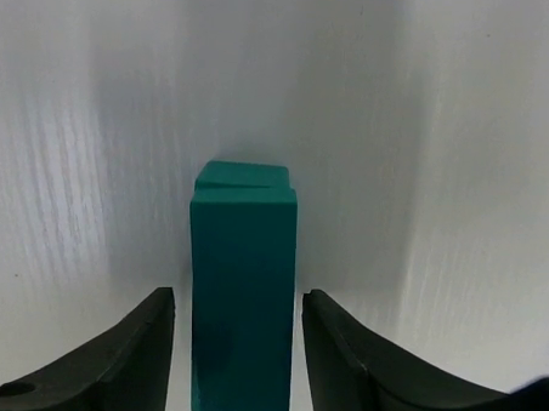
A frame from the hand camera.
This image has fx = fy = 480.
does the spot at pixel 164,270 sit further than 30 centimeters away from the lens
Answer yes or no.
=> No.
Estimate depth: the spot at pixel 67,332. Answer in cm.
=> 16.4 centimeters.
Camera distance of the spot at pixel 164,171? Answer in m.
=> 0.146 meters.
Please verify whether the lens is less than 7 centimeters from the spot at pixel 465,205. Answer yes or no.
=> No.
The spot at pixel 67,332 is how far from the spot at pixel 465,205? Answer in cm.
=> 14.0 centimeters.
